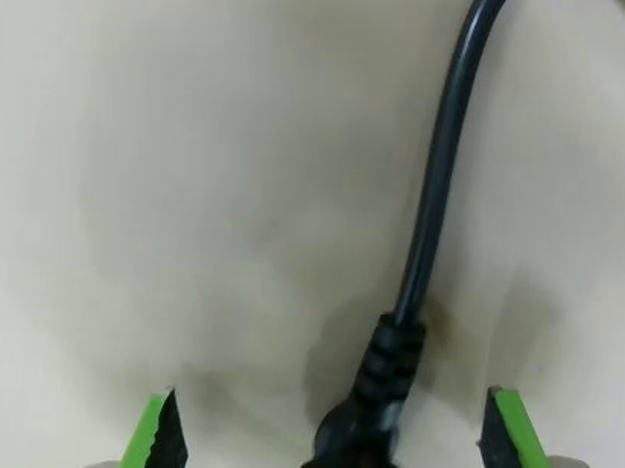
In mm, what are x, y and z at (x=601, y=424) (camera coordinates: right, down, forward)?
(93, 61, 154)

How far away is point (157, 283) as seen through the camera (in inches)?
5.75

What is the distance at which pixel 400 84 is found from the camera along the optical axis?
0.126 meters

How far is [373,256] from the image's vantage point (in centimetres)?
14.0

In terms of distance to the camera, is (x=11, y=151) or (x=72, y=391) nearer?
(x=11, y=151)

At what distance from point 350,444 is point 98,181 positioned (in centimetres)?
9.6

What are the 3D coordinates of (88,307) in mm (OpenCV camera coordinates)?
(-65, 21, 150)

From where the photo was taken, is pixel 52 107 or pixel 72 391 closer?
pixel 52 107

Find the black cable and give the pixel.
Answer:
(441, 167)

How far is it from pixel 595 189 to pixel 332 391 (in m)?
0.092

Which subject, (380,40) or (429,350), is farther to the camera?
(429,350)

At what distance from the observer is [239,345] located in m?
0.151

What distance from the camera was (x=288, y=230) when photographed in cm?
13.9

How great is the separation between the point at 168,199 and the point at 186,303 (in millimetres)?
29

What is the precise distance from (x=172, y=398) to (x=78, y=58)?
0.092 meters

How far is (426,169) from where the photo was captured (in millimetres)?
129

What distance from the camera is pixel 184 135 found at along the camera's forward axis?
133 millimetres

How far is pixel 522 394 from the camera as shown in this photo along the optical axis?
15.1 centimetres
